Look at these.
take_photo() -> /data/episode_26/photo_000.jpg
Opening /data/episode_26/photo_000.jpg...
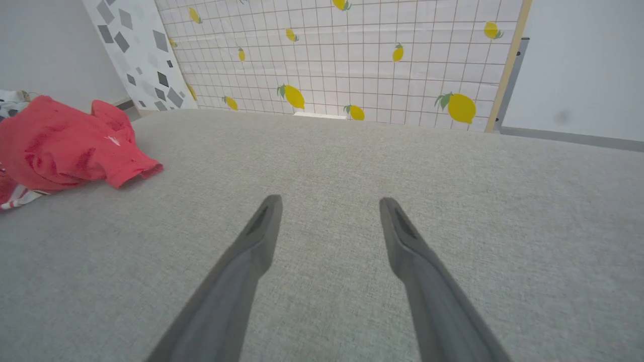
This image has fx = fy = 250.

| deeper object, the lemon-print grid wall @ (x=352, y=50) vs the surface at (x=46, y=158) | lemon-print grid wall @ (x=352, y=50) |
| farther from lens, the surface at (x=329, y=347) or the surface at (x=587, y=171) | surface at (x=587, y=171) |
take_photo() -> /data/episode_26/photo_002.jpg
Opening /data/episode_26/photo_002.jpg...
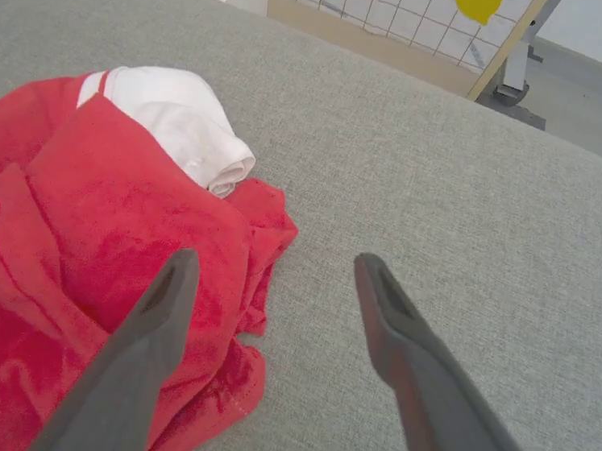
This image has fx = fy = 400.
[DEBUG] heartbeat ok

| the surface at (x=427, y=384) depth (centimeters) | 7 |
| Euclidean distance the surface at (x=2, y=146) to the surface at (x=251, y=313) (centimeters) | 13 |
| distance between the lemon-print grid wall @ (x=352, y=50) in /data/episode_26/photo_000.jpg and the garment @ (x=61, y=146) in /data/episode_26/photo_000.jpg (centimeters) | 74 |
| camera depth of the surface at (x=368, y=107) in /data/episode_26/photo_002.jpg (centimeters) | 29 |
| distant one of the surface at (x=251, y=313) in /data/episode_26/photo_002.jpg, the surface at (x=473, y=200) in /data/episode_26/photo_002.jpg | surface at (x=473, y=200) in /data/episode_26/photo_002.jpg |
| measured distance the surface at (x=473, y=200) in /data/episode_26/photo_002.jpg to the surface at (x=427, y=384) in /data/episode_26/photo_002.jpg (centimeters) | 21 |
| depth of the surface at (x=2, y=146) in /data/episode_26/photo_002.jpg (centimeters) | 16 |
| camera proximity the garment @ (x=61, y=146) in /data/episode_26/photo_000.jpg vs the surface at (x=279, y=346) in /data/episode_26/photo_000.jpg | surface at (x=279, y=346) in /data/episode_26/photo_000.jpg |
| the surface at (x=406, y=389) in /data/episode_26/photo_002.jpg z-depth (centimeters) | 8 |
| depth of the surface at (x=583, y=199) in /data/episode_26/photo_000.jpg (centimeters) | 20 |
